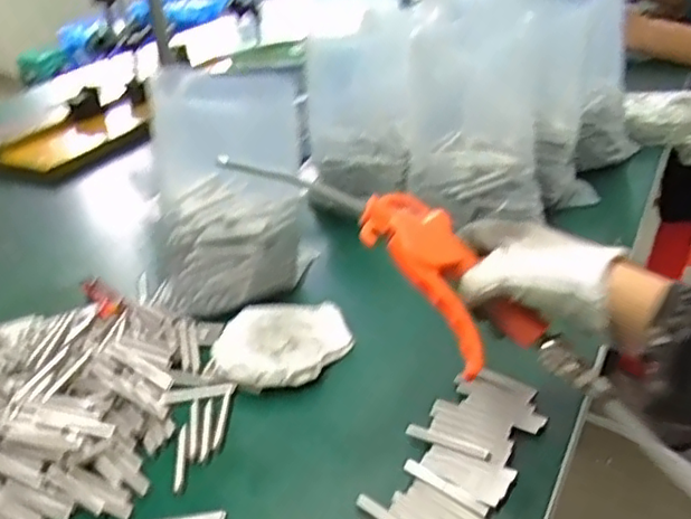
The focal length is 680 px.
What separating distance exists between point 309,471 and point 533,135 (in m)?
0.418

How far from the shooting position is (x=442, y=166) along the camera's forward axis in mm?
710

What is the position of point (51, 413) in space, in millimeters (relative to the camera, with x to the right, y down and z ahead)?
(-216, 113, 501)

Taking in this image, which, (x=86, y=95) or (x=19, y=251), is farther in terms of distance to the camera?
(x=86, y=95)

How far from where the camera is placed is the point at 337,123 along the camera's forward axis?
0.795 meters

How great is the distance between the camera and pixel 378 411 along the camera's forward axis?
0.505 m

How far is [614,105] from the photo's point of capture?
32.90 inches

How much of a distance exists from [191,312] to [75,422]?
0.160 meters

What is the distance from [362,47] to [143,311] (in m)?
0.352

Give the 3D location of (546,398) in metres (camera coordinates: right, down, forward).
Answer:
(0.148, 0.102, 0.501)

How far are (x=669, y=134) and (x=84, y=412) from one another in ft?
2.580

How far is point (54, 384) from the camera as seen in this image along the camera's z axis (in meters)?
0.523

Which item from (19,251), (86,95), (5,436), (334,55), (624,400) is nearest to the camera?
(624,400)

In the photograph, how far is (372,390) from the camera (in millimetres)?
533

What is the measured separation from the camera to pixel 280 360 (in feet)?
1.752

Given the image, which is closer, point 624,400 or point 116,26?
point 624,400

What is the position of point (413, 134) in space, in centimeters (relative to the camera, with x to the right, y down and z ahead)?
(7.5, -13.8, 75.5)

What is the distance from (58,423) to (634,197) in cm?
67.9

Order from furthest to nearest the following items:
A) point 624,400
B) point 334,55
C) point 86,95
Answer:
1. point 86,95
2. point 334,55
3. point 624,400

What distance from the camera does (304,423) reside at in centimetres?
50.4

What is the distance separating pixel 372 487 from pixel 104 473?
18.6cm

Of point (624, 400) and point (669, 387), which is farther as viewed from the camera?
point (624, 400)

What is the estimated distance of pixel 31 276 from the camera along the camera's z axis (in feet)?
3.604
